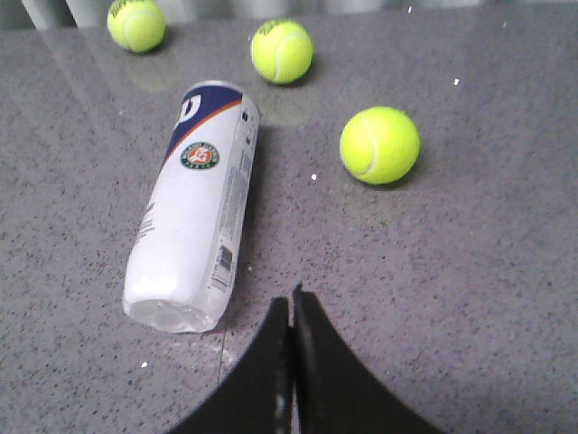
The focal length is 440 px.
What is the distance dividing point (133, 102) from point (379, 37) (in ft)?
0.995

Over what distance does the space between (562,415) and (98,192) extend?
39.9 cm

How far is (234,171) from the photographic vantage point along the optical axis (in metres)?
0.344

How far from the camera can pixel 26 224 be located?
0.402m

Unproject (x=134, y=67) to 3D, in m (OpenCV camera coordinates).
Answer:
(-0.187, -0.171, 0.551)

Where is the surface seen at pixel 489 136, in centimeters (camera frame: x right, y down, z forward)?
(19.1, -6.6, 42.2)

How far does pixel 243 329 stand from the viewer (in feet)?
1.058

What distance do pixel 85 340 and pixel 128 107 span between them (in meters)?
0.272

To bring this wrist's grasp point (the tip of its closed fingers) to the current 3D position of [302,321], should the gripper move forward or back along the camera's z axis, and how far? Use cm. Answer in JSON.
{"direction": "back", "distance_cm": 2.0}

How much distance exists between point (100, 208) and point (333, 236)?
21.3 centimetres

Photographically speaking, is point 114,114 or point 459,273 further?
point 114,114

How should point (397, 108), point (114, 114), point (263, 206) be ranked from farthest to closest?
point (114, 114)
point (397, 108)
point (263, 206)

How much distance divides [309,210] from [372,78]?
197 millimetres

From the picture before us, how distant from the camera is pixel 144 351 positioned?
12.54 inches

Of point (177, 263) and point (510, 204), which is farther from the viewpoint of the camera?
point (510, 204)

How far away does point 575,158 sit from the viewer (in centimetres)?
39.4

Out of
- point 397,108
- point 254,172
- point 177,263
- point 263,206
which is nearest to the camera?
point 177,263

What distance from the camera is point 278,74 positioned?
0.474 metres

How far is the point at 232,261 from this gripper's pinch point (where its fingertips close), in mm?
197

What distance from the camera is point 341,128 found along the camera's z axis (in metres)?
0.447

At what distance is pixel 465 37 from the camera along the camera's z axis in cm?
53.1

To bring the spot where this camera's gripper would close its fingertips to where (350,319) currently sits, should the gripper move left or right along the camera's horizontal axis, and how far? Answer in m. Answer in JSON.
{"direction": "right", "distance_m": 0.043}

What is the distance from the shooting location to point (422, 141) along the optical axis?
425 mm

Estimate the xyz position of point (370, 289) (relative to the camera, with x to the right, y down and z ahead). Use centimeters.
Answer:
(6.3, 6.2, 33.3)

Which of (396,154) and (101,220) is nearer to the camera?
(396,154)

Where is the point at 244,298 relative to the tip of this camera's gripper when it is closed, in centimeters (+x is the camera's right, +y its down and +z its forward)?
(-3.5, 3.8, 22.1)

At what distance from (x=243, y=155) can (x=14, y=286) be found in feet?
0.698
